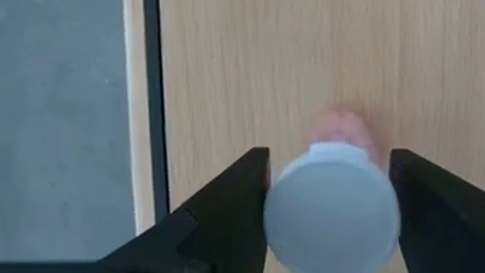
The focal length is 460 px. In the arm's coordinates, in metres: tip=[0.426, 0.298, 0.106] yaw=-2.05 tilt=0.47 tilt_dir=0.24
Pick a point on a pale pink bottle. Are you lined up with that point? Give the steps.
Pale pink bottle: at (331, 218)
Going straight down, the gripper lands at: (331, 168)
Error right in the image: about 0.006 m
Error up in the image: about -0.005 m
Image right, in the arm's axes = (cos(yaw), sin(yaw)) = (cos(-2.05), sin(-2.05)) = (-0.461, -0.887)
Image up, in the arm's axes = (-sin(yaw), cos(yaw)) = (0.887, -0.461)
Move = error right * image right + error up * image up = 0.006 * (-0.461, -0.887) + (-0.005) * (0.887, -0.461) = (-0.007, -0.003) m
New position = tip + move = (0.426, 0.298) + (-0.007, -0.003) = (0.419, 0.295) m
Length of the move = sqrt((-0.007)^2 + (-0.003)^2) = 0.008 m
Lined up (within 0.02 m)? 0.008 < 0.02, so yes
